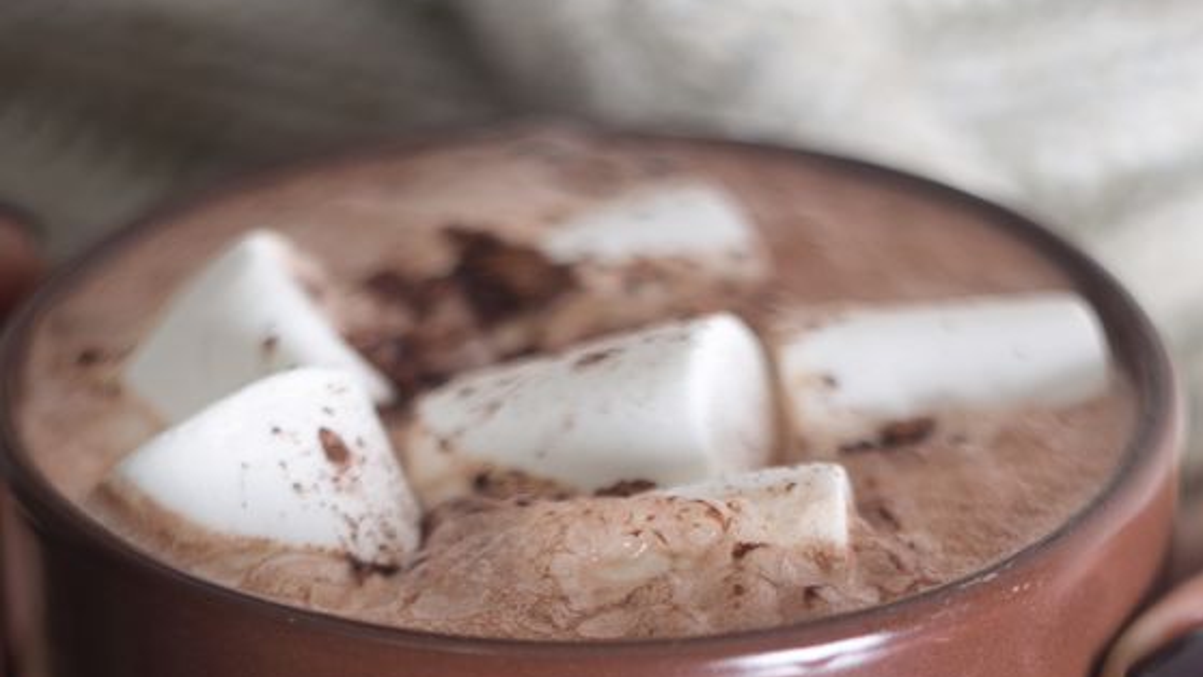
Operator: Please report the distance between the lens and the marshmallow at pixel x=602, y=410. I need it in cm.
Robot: 24.1 cm, roughly.
